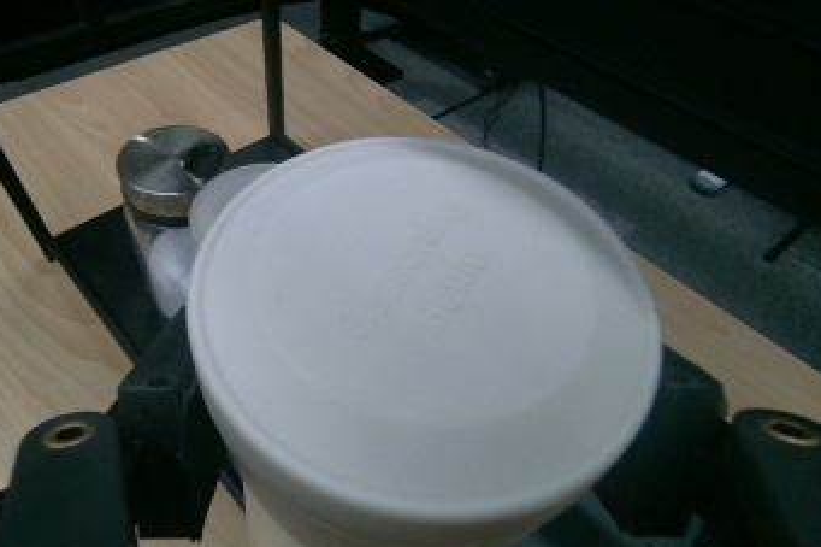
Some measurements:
Someone faces the lens and wants the silver metal lid at (172, 157). Starting from the white lid at (422, 321), which way should they reach, their left or right?
Right

Suppose the white lid at (422, 321) gets towed away from the silver metal lid at (172, 157). Which side of the white lid at (422, 321) is at the front, right or left?
Right

If a depth image from this camera shows near things brighter, would the silver metal lid at (172, 157) appear darker than the white lid at (422, 321)?
Yes

